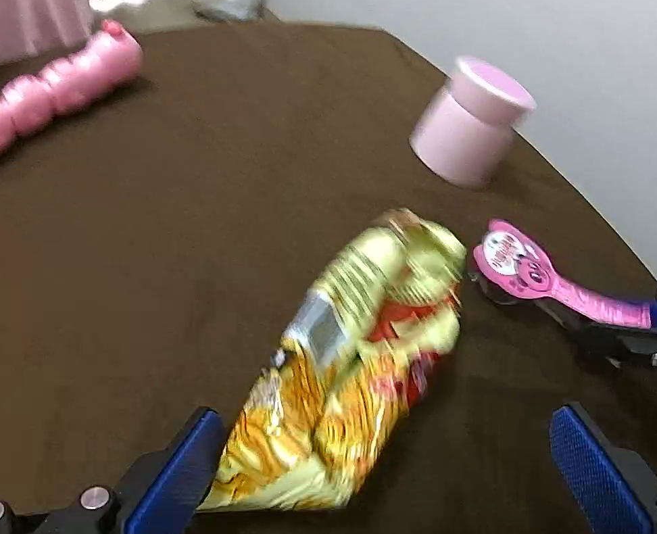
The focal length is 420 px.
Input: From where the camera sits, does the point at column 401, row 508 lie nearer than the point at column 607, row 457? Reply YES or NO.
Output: NO.
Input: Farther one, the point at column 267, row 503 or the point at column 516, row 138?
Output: The point at column 516, row 138 is further.
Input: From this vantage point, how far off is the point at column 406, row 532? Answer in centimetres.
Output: It's 11.2 cm away.
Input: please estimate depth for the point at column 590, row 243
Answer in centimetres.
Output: Its depth is about 25.7 cm.
